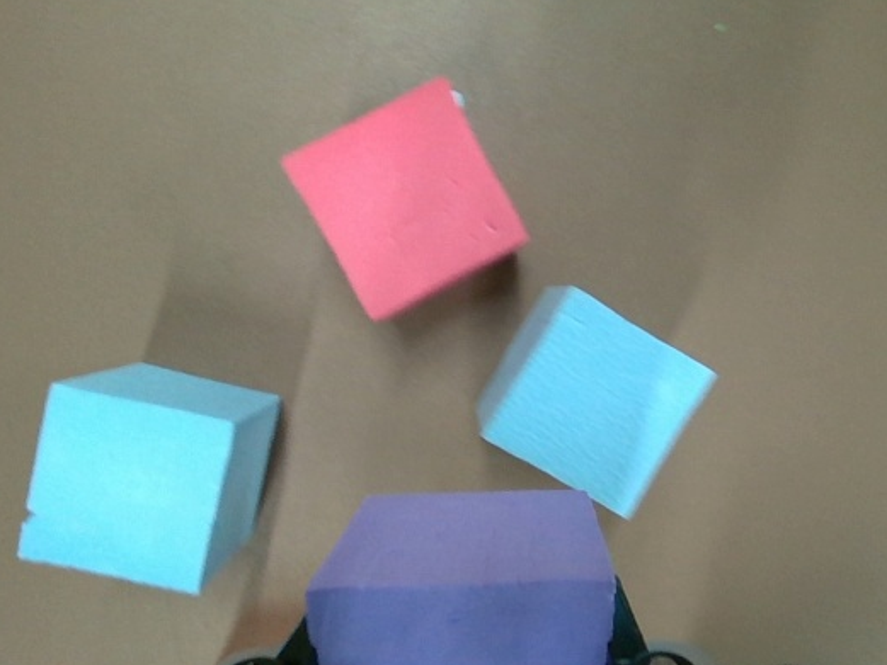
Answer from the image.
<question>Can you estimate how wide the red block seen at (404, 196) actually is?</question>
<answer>5.8 cm.</answer>
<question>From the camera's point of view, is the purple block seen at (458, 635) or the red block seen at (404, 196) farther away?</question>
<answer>The red block.</answer>
